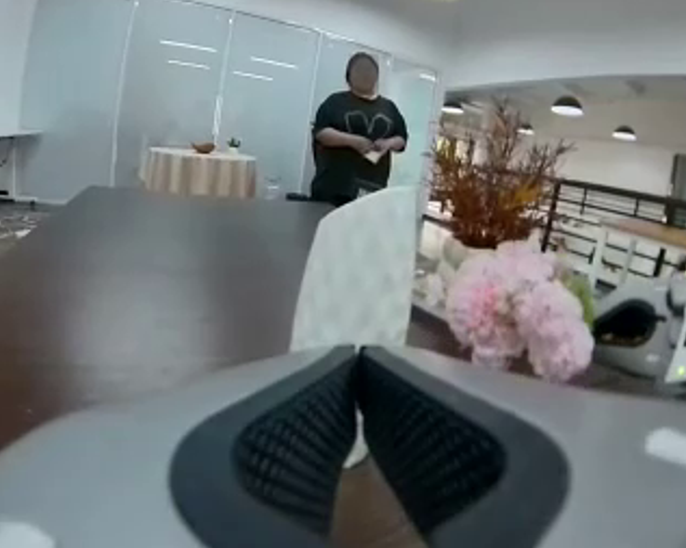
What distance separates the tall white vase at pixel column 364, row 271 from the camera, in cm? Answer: The camera is separated from the tall white vase at pixel column 364, row 271 by 17.6cm.
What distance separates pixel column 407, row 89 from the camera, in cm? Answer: The camera is separated from pixel column 407, row 89 by 403.3cm.
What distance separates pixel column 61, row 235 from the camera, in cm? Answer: The camera is separated from pixel column 61, row 235 by 49.5cm.
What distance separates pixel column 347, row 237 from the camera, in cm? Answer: The camera is separated from pixel column 347, row 237 by 17.5cm.
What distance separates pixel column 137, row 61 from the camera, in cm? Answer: The camera is separated from pixel column 137, row 61 by 252.4cm.
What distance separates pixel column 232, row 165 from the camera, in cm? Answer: The camera is separated from pixel column 232, row 165 by 248.7cm.
